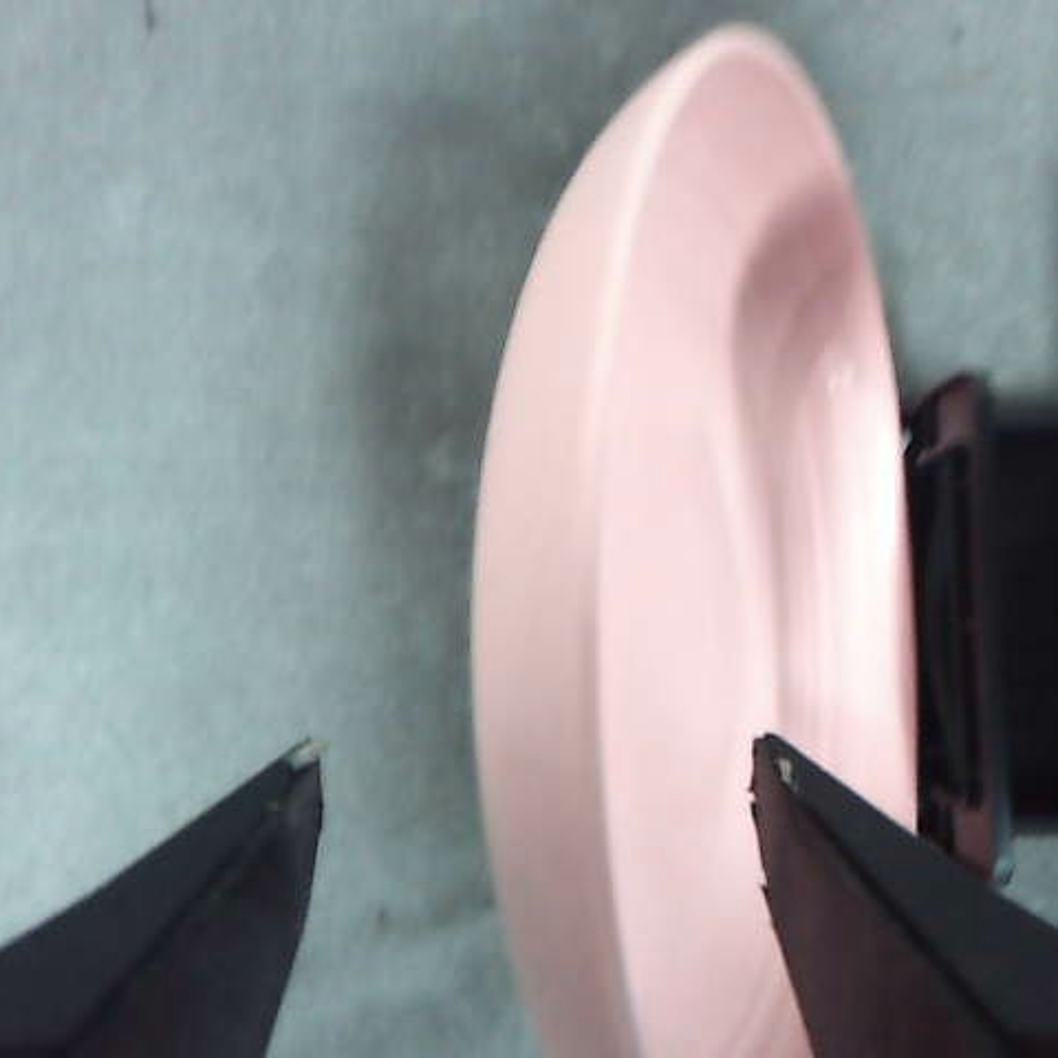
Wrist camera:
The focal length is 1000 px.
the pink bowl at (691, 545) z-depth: 23.3 cm
